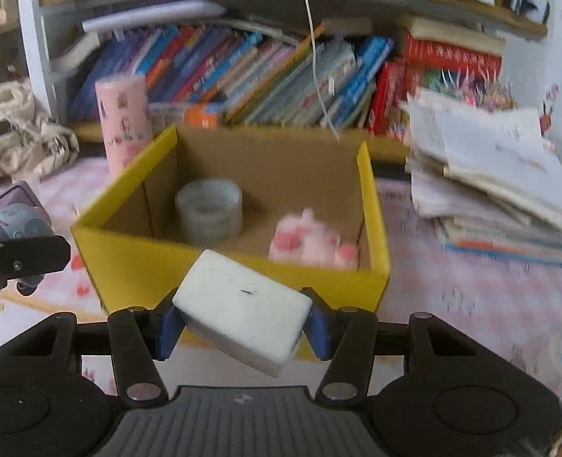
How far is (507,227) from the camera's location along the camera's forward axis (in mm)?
364

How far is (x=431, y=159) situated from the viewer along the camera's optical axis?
370 mm

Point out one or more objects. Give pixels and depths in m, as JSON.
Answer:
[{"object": "tilted white block", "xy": [241, 312], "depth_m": 0.113}]

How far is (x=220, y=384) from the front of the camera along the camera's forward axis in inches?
10.15

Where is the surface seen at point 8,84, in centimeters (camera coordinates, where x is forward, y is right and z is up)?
(46.9, -55.3, 29.8)

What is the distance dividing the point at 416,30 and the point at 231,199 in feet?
1.399

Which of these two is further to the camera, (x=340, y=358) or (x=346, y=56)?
(x=346, y=56)

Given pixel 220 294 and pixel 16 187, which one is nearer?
pixel 220 294

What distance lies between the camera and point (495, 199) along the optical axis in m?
0.371

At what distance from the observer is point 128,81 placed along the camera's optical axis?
421 mm

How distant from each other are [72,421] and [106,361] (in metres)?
0.264

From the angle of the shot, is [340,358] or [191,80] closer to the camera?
[340,358]

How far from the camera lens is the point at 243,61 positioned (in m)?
0.529

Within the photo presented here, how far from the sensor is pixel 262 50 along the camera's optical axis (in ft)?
1.708

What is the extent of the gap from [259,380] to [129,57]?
589mm

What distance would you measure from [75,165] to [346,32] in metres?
0.563

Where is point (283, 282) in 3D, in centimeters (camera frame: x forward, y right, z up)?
(22.1, 0.2, -3.6)

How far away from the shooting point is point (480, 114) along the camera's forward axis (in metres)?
0.485
